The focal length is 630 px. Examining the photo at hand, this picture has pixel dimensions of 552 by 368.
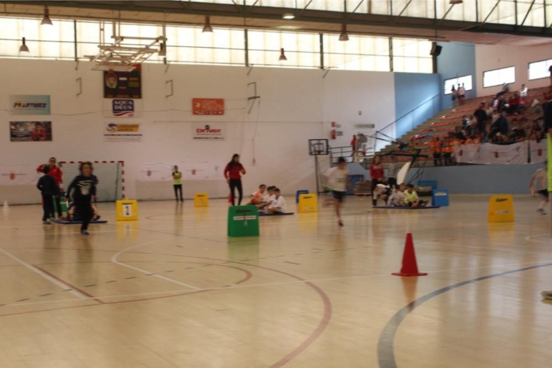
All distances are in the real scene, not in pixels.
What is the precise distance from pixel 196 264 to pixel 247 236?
3.99 meters

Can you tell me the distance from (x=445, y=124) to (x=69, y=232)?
1137 inches

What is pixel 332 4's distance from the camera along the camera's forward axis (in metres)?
27.3

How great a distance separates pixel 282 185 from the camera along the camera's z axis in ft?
128

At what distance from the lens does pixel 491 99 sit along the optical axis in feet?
124

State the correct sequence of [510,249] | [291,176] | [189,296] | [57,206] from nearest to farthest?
[189,296], [510,249], [57,206], [291,176]

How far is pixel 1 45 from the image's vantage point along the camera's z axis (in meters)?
32.3

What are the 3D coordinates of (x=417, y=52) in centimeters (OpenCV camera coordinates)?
(968, -902, 4344)

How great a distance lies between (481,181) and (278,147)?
12.6 m

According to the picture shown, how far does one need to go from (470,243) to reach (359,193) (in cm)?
2489

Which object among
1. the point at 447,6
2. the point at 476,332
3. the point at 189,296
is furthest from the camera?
the point at 447,6

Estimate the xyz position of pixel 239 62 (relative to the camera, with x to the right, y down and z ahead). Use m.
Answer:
(-2.15, -7.24, 37.72)

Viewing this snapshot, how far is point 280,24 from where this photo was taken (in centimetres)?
2789

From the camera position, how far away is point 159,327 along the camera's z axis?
5.39 meters

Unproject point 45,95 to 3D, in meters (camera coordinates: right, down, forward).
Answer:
(-12.06, -4.62, 33.12)

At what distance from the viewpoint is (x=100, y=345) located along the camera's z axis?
485 cm

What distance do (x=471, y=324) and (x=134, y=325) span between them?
285 centimetres

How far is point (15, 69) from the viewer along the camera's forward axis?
32.5 metres

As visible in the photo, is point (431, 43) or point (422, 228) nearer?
point (422, 228)

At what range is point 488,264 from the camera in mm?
8727

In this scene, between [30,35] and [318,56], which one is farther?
[318,56]

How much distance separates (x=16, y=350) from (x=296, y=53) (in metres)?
35.7

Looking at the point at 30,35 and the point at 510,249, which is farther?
the point at 30,35
